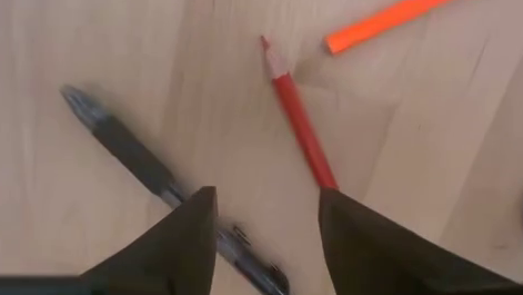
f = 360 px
**Question:** Which side, left or right, should the arm veer to avoid clipping the black pen near (172, 193)?
**Answer:** Right.

**Question:** When pixel columns are numbered from the left, which object has the smaller column index, the orange pencil near (428, 0) or the black pen near (172, 193)?
**Answer:** The black pen.

**Question:** With the least rotation, the arm should get the orange pencil near (428, 0) off the edge of the image. Should the camera yaw left or right?
**Answer:** Left.

